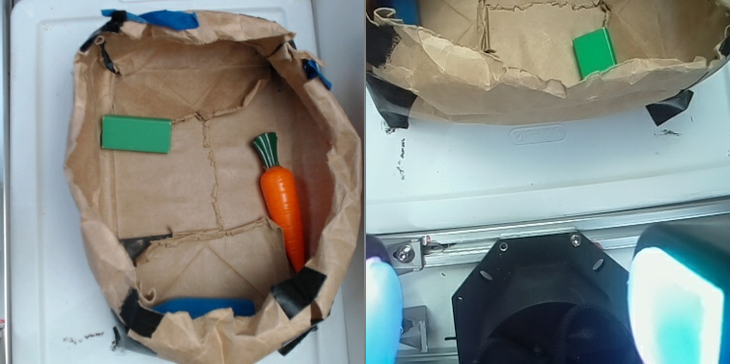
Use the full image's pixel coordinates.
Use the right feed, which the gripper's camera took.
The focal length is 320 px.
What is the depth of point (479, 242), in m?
0.27
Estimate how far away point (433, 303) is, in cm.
26.8
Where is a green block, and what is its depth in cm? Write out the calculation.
Position in the image: (597, 53)
Opposite edges: (576, 59), (611, 47)
Apparent span = sqrt((611 - 576)^2 + (59 - 47)^2) = 37 px
Real span ≈ 3.0 cm
Depth = focal length * real span / apparent span = 320 * 3.0 / 37 = 25.9 cm
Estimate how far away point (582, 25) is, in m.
0.28
